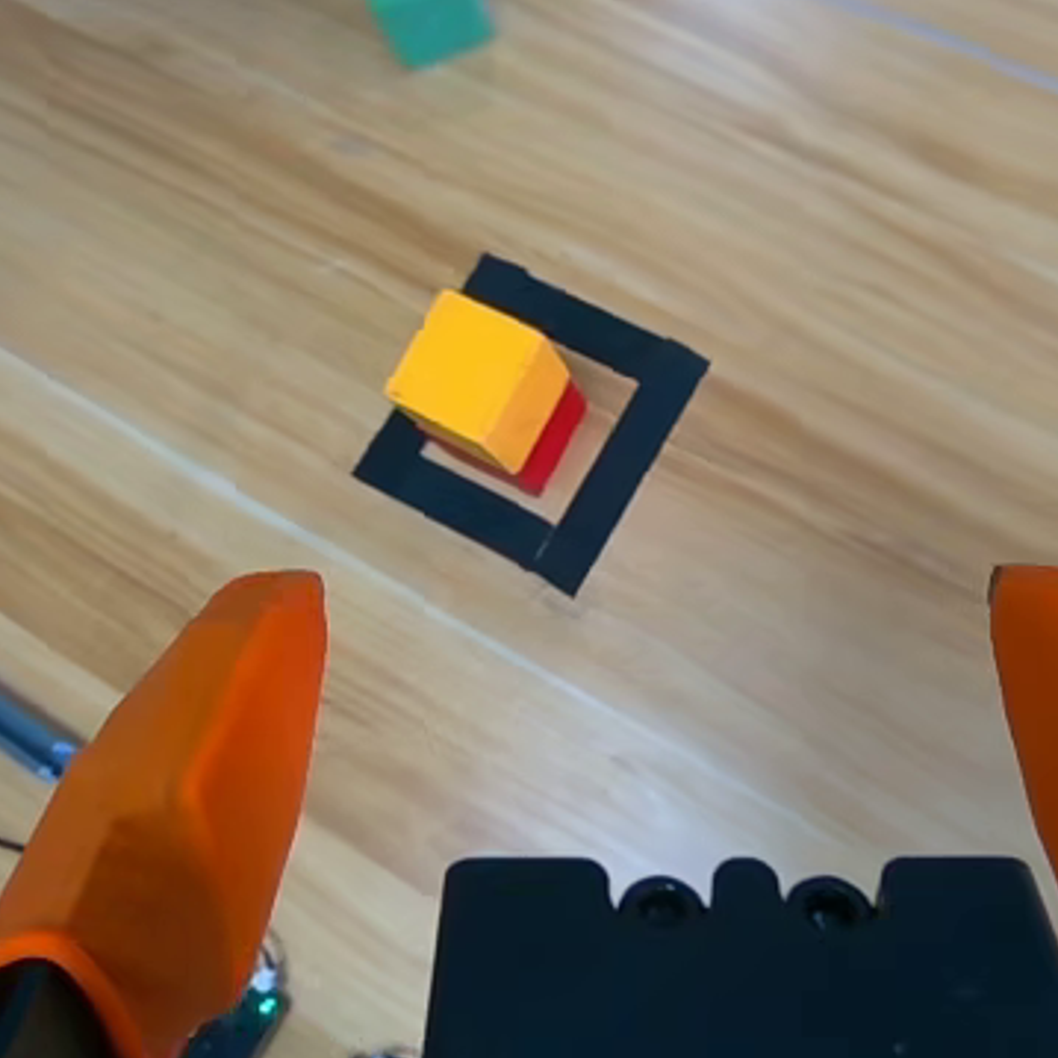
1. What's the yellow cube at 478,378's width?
Approximately 5.0 centimeters.
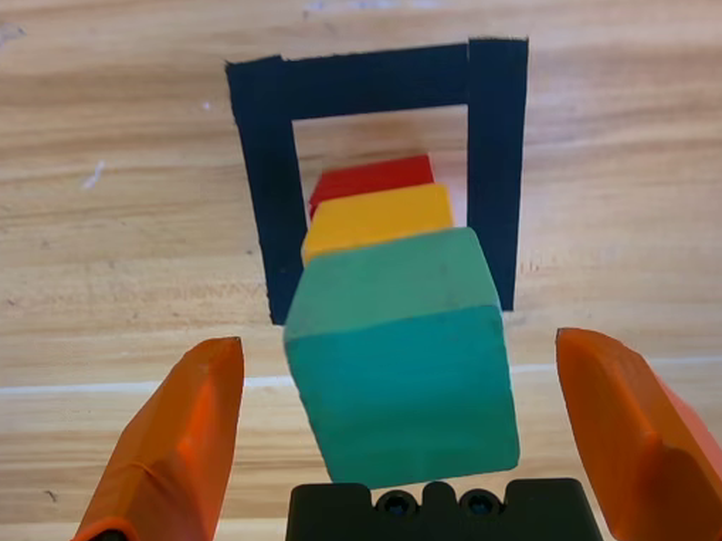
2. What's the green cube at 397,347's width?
Approximately 4.1 centimeters.
